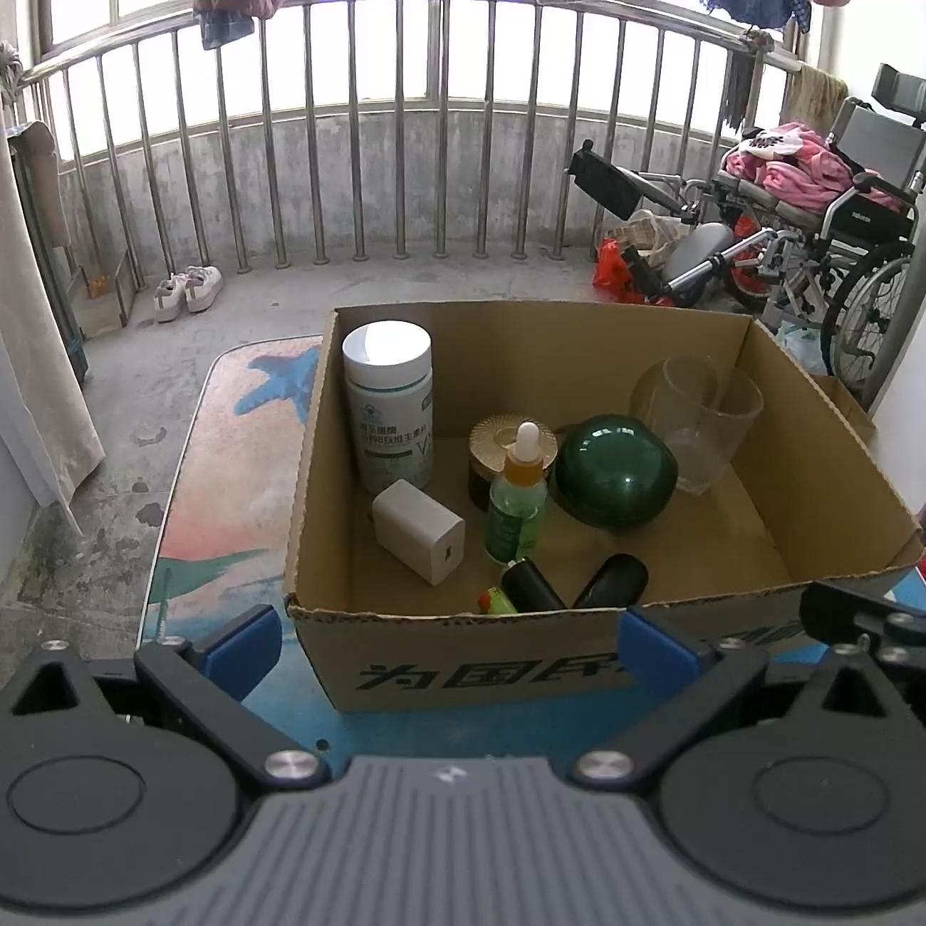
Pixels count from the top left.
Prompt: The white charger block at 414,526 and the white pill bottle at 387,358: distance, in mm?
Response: roughly 97 mm

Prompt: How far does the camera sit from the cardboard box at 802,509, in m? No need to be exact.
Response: roughly 0.32 m

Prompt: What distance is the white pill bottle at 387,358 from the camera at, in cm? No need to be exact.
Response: roughly 29 cm

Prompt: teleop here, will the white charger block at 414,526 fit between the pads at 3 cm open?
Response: no

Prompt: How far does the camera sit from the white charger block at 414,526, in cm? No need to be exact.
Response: roughly 31 cm

